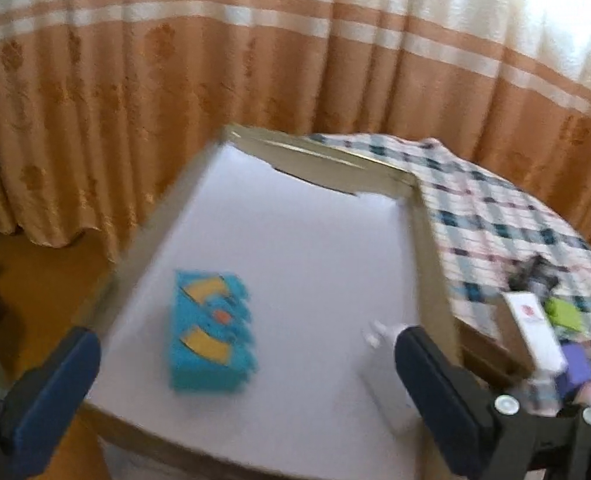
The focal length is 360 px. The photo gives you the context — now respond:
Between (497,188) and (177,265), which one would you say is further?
(497,188)

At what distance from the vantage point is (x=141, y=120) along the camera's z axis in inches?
25.40

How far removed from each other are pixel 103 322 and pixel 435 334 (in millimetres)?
202

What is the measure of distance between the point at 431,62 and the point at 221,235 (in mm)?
509

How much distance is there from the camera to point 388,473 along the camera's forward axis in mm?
162

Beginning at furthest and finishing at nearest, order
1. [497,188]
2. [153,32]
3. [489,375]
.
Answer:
[153,32] > [497,188] > [489,375]

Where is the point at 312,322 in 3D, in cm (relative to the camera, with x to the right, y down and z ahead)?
(1.2, 5.4, 23.2)

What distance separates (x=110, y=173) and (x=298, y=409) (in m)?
0.77

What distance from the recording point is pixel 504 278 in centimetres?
31.8

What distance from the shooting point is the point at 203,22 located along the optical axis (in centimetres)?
58.8

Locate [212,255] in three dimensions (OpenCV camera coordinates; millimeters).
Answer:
(-60, 11, 255)

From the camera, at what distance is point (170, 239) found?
25.3 centimetres

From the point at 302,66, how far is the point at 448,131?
298mm

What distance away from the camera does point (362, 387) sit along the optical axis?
7.92 inches

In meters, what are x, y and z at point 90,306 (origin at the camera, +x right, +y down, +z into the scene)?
(-0.099, 0.034, 0.151)

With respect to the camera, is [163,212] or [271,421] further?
[163,212]

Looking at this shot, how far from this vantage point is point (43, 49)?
0.58 metres

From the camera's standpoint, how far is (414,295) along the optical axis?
26.6 centimetres

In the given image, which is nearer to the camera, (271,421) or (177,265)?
(271,421)

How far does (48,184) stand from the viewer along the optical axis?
79.1 centimetres

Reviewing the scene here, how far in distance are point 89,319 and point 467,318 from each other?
277mm

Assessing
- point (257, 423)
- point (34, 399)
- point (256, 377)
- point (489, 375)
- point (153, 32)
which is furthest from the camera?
point (153, 32)

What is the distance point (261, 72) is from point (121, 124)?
332 millimetres
